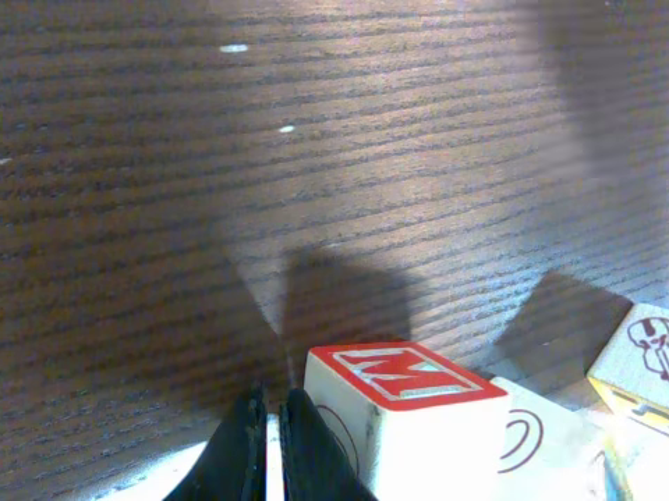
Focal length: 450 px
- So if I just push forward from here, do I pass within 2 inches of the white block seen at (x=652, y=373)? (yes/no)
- No
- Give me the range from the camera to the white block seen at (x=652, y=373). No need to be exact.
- The camera is 5 inches from the white block seen at (x=652, y=373).
